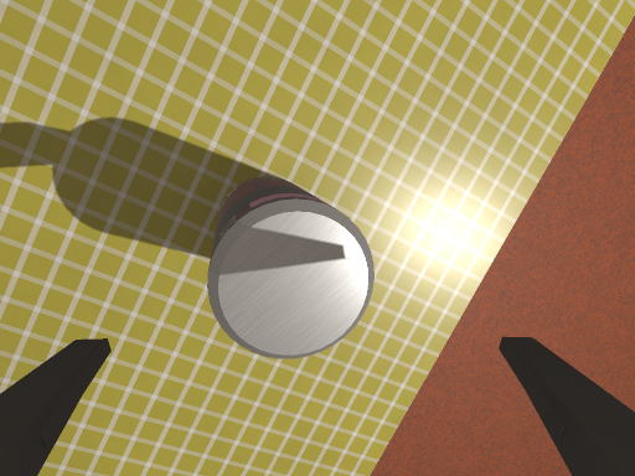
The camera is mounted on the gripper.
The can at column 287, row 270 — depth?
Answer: Looks like 14.3 centimeters.
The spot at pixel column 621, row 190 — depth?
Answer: Looks like 129.7 centimeters.
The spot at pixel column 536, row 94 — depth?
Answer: Looks like 28.3 centimeters.
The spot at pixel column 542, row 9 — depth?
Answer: Looks like 26.9 centimeters.
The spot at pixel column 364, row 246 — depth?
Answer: Looks like 14.9 centimeters.
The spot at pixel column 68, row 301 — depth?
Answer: Looks like 24.5 centimeters.
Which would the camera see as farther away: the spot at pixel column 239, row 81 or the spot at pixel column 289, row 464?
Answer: The spot at pixel column 289, row 464 is farther.
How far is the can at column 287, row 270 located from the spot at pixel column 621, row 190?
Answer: It comes to 156.8 centimeters.
